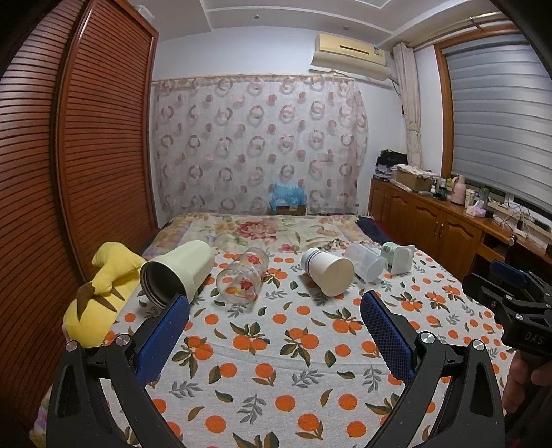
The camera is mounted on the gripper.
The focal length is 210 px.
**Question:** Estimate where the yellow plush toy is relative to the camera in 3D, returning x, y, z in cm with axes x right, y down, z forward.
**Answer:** -45.3, 9.2, 47.2

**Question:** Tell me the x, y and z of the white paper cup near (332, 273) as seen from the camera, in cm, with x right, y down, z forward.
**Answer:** 9.1, 6.2, 32.7

